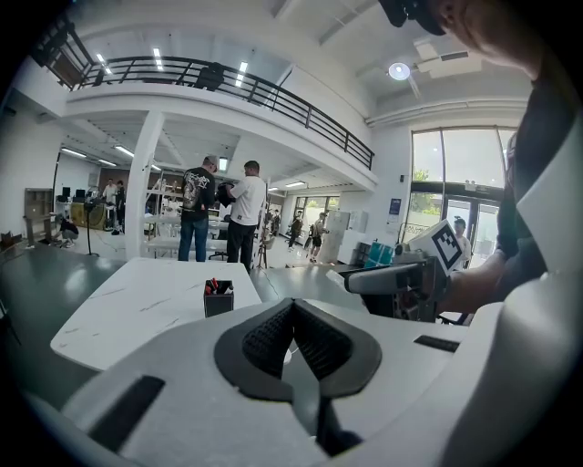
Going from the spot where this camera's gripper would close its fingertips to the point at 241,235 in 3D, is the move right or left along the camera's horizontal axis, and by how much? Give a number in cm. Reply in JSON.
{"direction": "left", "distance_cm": 72.3}

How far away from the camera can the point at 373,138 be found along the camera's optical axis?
3.943 metres

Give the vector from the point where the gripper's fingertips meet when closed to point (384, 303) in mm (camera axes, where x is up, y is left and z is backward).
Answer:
(-56, -135, -62)

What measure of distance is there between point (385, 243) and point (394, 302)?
4285mm

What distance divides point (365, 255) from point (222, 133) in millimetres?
5026

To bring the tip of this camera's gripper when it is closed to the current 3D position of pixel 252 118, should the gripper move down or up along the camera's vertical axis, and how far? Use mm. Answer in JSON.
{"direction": "up", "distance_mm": 1987}

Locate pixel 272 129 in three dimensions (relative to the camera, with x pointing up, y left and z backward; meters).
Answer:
(1.821, 0.333, -2.125)

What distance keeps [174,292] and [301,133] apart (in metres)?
2.948

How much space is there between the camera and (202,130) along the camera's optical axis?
237.3 cm

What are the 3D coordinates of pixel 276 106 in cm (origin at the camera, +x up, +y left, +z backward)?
(257.8, 30.8, -224.0)

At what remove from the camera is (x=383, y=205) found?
370.5 centimetres

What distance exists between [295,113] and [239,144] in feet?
4.739

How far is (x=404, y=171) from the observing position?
317.6 centimetres

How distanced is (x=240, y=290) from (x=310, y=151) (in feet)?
9.284

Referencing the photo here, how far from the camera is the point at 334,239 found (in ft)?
15.350

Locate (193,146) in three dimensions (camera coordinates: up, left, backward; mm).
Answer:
(2420, 2775, -3046)

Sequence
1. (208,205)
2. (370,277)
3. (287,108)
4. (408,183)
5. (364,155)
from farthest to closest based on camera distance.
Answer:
(364,155) → (408,183) → (287,108) → (208,205) → (370,277)

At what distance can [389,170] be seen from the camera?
354.0cm

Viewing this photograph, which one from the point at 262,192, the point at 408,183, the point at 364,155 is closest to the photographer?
the point at 262,192

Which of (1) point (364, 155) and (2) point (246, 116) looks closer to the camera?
(2) point (246, 116)

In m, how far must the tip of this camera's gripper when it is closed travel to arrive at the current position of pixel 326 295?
2.301

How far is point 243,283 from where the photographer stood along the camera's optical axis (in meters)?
0.663

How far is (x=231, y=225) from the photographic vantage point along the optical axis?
73.90 inches

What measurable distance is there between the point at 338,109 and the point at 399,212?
3.390 metres

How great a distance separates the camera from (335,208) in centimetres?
541.8

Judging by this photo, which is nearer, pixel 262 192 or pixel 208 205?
pixel 208 205

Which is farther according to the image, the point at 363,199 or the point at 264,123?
the point at 363,199
